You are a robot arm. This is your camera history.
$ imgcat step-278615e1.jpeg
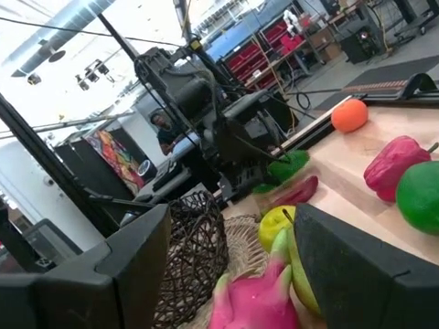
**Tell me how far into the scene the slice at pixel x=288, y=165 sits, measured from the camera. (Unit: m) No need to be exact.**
The camera sees the slice at pixel x=288, y=165 at a depth of 0.6 metres.

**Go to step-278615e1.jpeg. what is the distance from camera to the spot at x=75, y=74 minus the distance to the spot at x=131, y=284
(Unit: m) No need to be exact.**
Compared with the spot at x=131, y=284, the spot at x=75, y=74 is farther from the lens by 4.3 metres.

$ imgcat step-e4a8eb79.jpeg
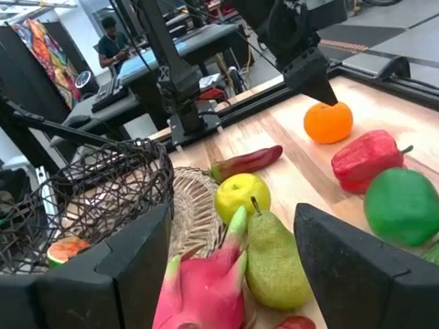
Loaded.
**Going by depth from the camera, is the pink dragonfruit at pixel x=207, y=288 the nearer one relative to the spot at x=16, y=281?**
No.

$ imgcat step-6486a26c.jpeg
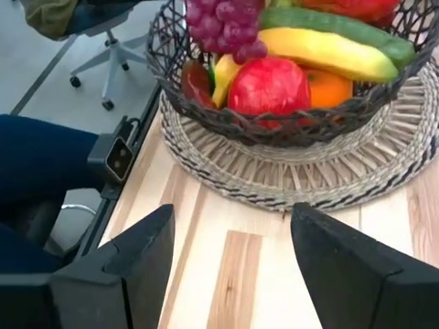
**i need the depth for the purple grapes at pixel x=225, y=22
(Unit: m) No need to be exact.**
The distance between the lens and the purple grapes at pixel x=225, y=22 is 0.3 metres.

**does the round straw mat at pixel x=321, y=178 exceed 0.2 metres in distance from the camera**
Yes.

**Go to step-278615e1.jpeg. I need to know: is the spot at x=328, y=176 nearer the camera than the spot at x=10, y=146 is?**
Yes.

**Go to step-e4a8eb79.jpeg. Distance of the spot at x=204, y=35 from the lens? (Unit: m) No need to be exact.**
From where the picture was taken, the spot at x=204, y=35 is about 1.2 metres away.

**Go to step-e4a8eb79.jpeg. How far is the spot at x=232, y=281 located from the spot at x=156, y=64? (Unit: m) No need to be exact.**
The spot at x=232, y=281 and the spot at x=156, y=64 sit about 0.9 metres from each other.

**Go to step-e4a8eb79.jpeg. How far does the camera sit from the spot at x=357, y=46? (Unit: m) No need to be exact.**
The z-distance from the camera to the spot at x=357, y=46 is 3.3 metres.

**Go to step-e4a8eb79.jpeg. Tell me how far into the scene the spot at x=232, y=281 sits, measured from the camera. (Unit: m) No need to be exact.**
Along the camera's viewing axis, the spot at x=232, y=281 is 0.3 metres out.

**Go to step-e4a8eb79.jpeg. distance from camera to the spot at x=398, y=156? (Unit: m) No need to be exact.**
The range from the camera to the spot at x=398, y=156 is 0.4 metres.

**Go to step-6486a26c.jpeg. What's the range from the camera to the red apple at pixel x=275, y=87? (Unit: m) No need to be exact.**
Measured from the camera, the red apple at pixel x=275, y=87 is 0.3 metres away.

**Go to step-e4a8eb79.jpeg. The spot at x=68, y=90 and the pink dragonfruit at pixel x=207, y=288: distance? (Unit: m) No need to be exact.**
The vector from the spot at x=68, y=90 to the pink dragonfruit at pixel x=207, y=288 has a length of 4.3 metres.

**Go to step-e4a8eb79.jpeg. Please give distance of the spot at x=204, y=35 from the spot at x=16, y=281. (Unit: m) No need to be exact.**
distance from the spot at x=204, y=35 to the spot at x=16, y=281 is roughly 1.2 metres

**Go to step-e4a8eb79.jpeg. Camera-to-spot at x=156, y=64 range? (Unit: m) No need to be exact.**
From the lens, the spot at x=156, y=64 is about 1.0 metres away.

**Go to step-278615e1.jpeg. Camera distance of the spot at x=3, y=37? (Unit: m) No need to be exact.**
The spot at x=3, y=37 lies at roughly 3.5 metres from the camera.

